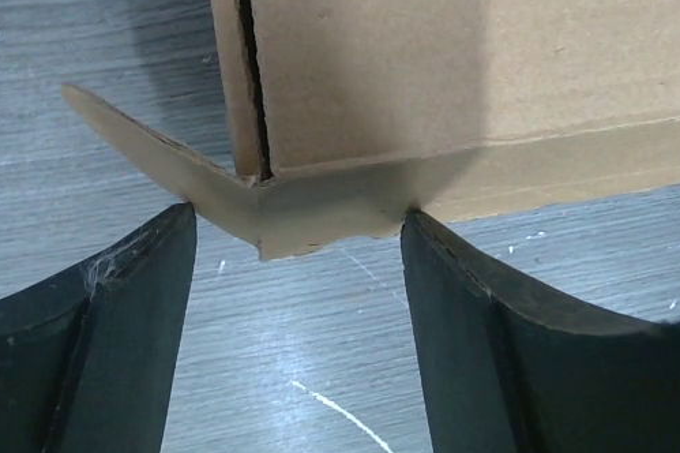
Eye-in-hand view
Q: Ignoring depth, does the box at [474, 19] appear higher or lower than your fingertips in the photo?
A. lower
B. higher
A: B
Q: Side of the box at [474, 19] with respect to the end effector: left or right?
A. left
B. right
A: B
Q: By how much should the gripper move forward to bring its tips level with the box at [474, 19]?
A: 0.7 cm
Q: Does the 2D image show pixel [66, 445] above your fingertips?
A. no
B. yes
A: A
